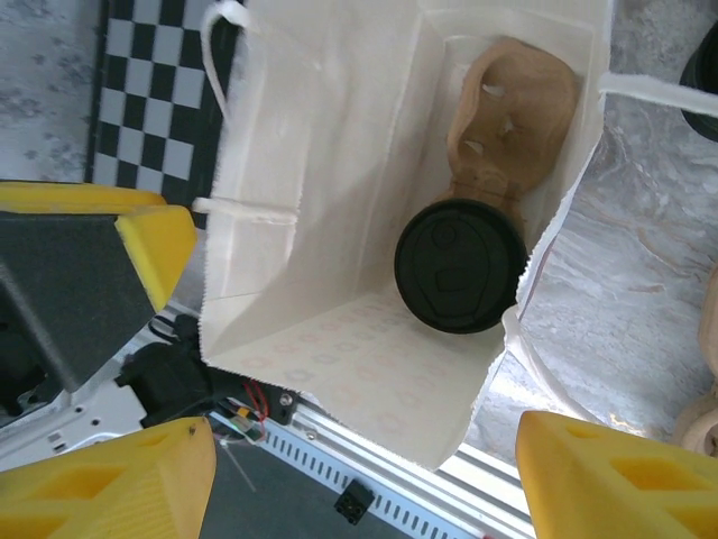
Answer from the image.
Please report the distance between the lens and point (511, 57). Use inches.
Somewhere near 12.3 inches.
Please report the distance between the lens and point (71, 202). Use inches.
Somewhere near 6.5 inches.
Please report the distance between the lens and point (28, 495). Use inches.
Somewhere near 2.4 inches.
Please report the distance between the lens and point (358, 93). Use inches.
Somewhere near 9.9 inches.
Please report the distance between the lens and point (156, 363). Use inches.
Somewhere near 16.7 inches.
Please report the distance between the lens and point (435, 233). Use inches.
Somewhere near 11.1 inches.
